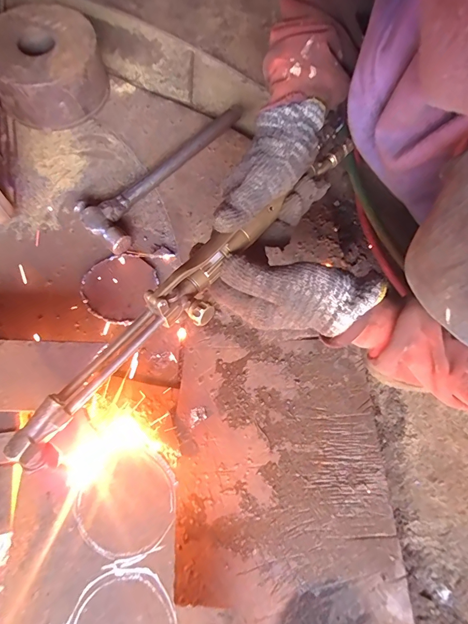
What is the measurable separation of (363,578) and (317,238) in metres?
0.389

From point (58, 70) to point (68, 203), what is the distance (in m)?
0.171

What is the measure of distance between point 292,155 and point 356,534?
0.377m

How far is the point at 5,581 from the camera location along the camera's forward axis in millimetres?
308

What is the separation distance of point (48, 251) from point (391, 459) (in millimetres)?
509

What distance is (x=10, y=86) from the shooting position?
19.30 inches

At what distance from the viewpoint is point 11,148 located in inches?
21.36

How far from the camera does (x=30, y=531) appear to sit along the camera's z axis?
0.322 metres

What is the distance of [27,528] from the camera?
0.323m

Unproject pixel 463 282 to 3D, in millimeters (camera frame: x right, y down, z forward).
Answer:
(105, -13, 180)

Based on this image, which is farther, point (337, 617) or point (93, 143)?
point (93, 143)

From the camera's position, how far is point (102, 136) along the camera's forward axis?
57.1 cm

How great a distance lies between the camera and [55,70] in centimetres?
49.5

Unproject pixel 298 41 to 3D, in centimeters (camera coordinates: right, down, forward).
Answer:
(5.6, -23.6, 33.6)

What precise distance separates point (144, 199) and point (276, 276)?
0.979 ft

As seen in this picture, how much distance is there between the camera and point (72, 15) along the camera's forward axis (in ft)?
1.730

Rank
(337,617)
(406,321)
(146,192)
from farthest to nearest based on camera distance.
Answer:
(146,192) → (337,617) → (406,321)

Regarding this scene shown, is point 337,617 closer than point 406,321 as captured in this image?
No

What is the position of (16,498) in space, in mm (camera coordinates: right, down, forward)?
(-199, 171, 332)

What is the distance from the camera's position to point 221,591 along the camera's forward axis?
36.2 centimetres

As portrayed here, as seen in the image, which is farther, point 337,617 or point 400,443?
point 400,443

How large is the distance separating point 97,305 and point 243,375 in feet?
0.674

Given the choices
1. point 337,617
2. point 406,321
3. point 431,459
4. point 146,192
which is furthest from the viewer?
point 146,192
